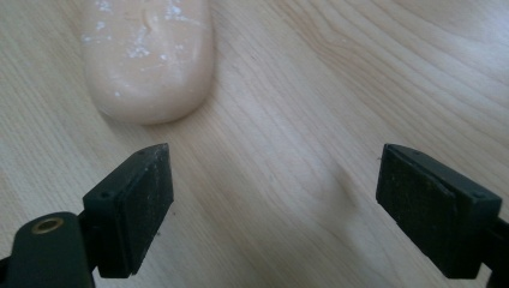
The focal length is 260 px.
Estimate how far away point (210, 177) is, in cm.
11.8
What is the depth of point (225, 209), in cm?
11.4
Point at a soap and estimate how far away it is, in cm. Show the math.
Position in the image: (147, 43)
Opposite edges: (84, 62), (213, 62)
Apparent size = 213 - 84 = 129 px
True size: about 5.2 cm
Depth = focal length * true size / apparent size = 260 * 5.2 / 129 = 10.5 cm
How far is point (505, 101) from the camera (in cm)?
12.9
